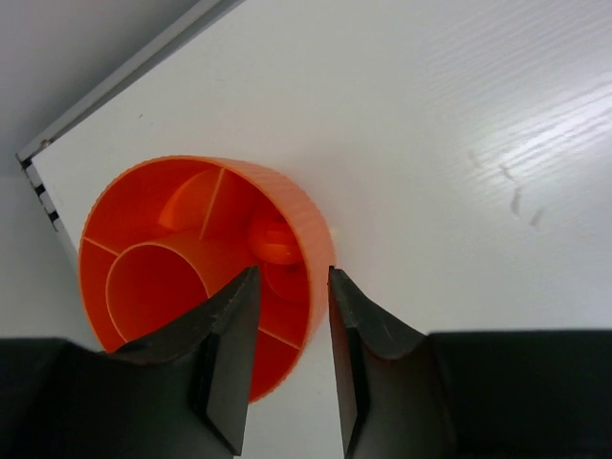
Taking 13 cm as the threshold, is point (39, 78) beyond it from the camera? yes
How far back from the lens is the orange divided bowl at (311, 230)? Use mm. 214
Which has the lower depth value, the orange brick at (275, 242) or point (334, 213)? orange brick at (275, 242)
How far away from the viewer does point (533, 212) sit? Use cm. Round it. 24
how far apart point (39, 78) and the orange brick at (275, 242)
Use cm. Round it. 25
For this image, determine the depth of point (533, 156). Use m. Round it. 0.24
